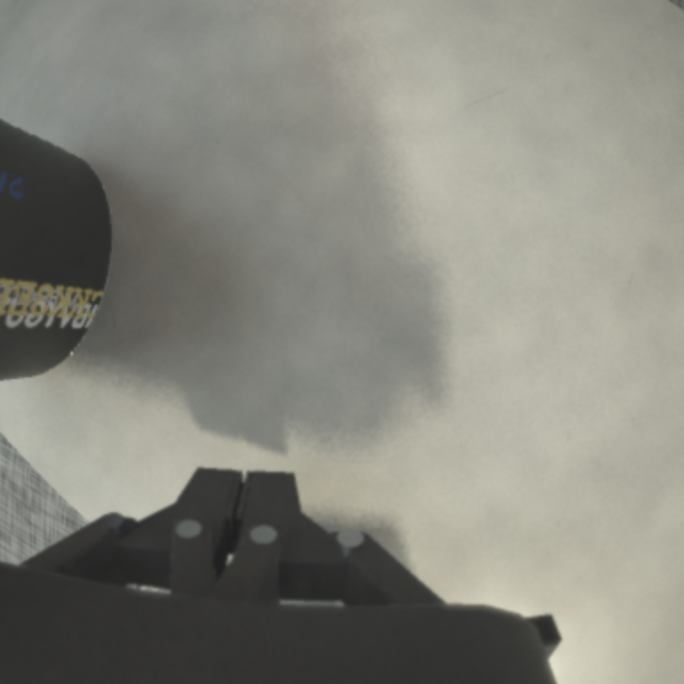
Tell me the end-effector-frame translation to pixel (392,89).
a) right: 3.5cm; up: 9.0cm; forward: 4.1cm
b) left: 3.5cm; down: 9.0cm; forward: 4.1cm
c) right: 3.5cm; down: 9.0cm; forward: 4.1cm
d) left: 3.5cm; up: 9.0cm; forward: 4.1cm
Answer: a
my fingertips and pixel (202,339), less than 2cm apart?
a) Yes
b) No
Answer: b
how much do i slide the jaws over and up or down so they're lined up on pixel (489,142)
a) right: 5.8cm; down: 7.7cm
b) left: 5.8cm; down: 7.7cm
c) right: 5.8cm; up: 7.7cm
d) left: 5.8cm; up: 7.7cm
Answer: c
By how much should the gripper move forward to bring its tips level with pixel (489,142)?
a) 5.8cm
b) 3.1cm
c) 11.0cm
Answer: b
